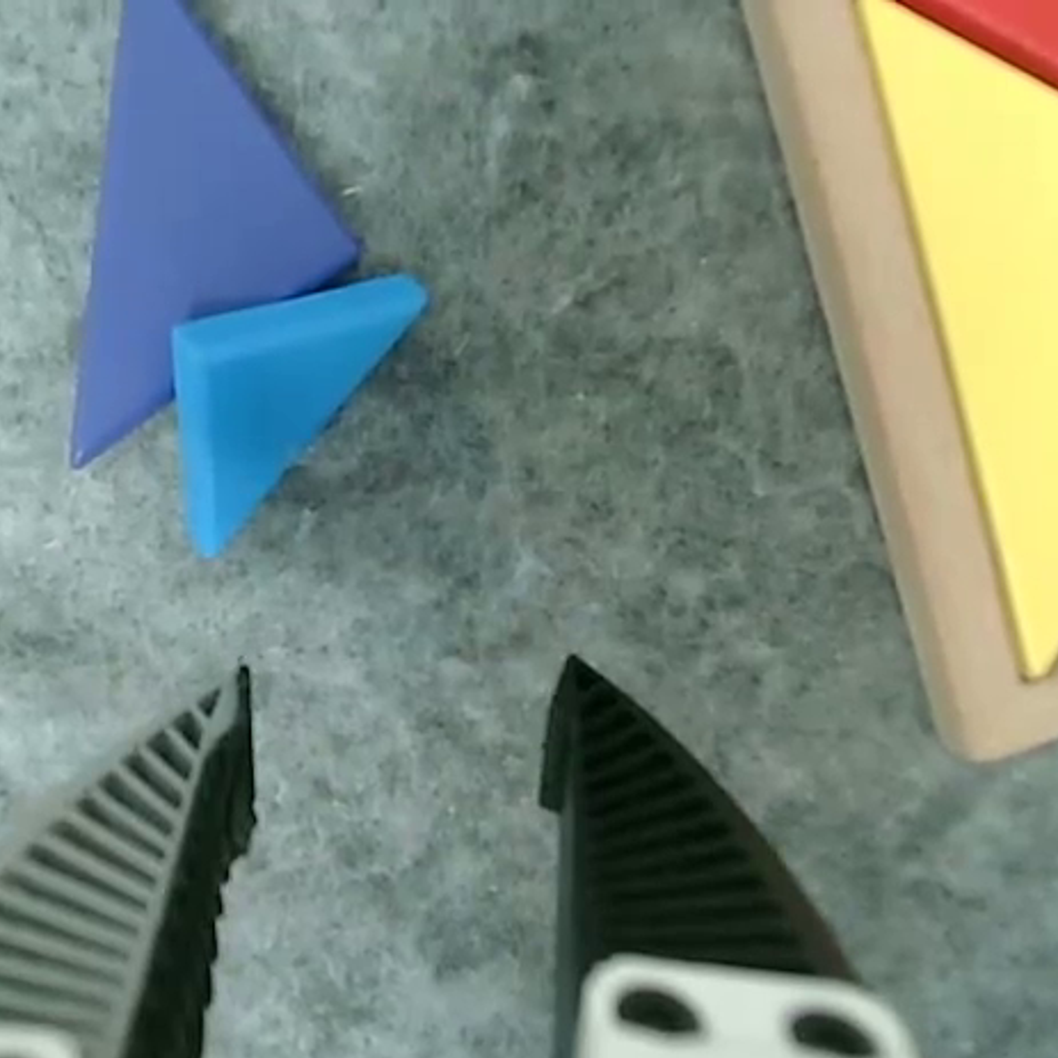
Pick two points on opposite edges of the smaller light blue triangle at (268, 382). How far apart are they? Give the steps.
Physical size ≈ 2.3 cm
Endpoints: (194, 320), (322, 428)
Size in pixels = sqrt((322 - 194)^2 + (428 - 320)^2) = 167 px
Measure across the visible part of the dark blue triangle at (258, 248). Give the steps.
Physical size ≈ 3.4 cm
Endpoints: (97, 229), (356, 260)
Size in pixels = sqrt((356 - 97)^2 + (260 - 229)^2) = 261 px
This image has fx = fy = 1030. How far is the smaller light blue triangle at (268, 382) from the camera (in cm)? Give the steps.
Distance = focal length * physical size / size in pixels = 1030 * 2.3 / 167 = 14.2 cm
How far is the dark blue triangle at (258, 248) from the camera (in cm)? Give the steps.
Distance = focal length * physical size / size in pixels = 1030 * 3.4 / 261 = 13.4 cm
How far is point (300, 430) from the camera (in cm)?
14.1
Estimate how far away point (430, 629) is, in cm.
15.6
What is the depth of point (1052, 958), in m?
0.17
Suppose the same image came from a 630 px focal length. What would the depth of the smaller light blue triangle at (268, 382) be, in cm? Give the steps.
Distance = focal length * physical size / size in pixels = 630 * 2.3 / 167 = 8.7 cm
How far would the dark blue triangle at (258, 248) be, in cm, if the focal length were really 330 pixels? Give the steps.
Distance = focal length * physical size / size in pixels = 330 * 3.4 / 261 = 4.3 cm
